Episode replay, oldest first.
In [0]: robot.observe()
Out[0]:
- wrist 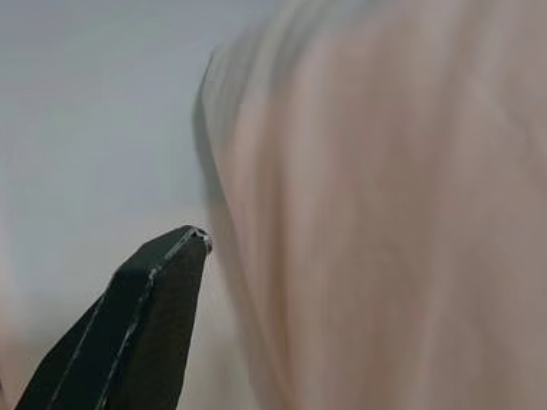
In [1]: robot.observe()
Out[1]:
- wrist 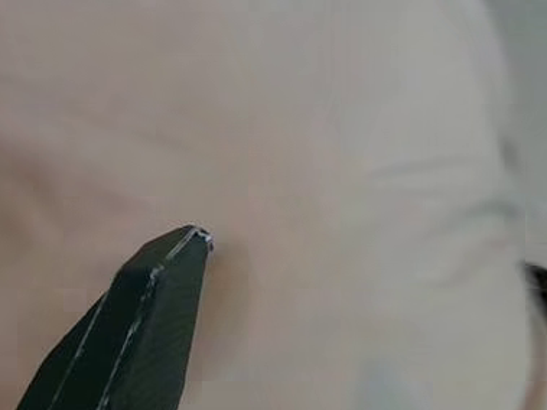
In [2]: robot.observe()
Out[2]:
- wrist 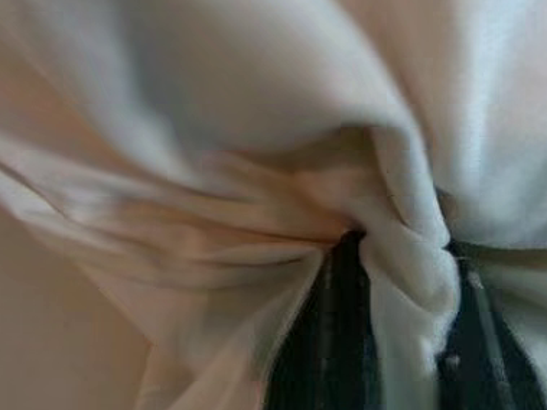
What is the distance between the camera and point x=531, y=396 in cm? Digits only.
6.5
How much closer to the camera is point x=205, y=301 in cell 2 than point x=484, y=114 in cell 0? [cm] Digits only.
9.8
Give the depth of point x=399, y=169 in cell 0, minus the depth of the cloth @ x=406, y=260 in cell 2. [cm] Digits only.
14.8
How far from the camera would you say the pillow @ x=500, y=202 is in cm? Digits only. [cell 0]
18.3
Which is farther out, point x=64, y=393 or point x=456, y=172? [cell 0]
point x=456, y=172
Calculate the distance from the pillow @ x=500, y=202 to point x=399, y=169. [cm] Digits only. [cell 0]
4.7
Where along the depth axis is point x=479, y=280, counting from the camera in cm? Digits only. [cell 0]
17.7
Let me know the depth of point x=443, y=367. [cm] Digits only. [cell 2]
6.7
